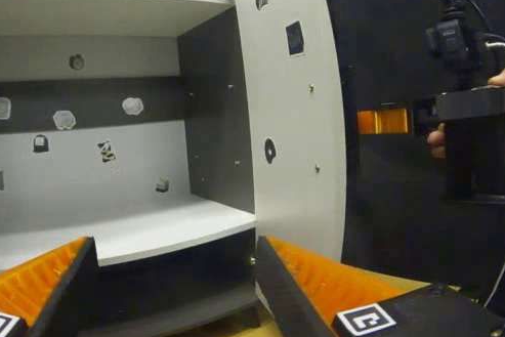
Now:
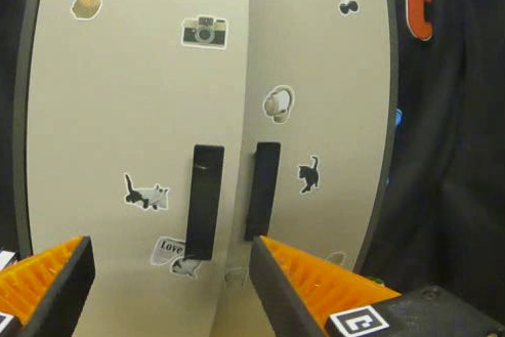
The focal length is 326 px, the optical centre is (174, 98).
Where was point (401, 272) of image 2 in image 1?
hidden
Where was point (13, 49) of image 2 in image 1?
out of view
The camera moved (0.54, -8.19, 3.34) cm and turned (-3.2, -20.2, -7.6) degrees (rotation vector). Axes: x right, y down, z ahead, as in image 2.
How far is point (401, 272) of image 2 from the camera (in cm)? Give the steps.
Same point in image 1: hidden, so can't triangulate
Depth by eye: about 81.0 cm
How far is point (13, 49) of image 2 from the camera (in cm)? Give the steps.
Same point in image 1: out of view, so can't triangulate
Depth by eye: about 68.0 cm
